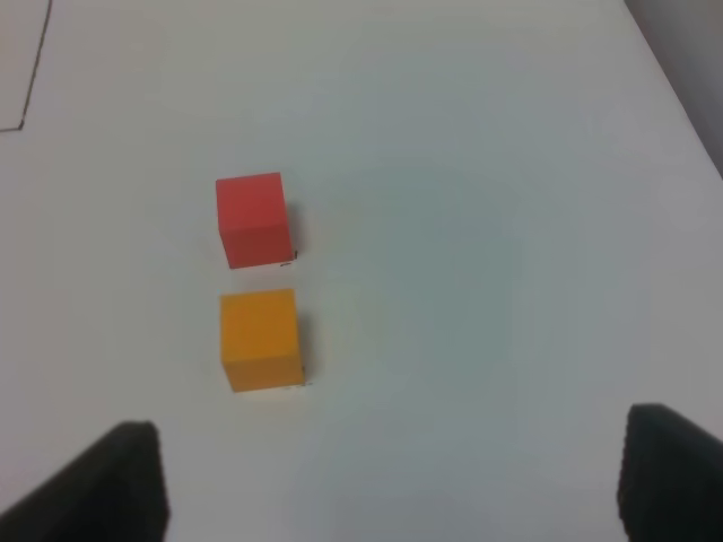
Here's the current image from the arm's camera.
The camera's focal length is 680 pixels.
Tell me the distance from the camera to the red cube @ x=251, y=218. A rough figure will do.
398 mm
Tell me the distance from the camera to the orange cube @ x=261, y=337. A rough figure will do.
354 mm
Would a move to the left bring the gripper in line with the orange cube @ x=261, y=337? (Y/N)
Y
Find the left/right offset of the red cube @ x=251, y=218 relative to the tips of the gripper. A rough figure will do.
67 mm to the left
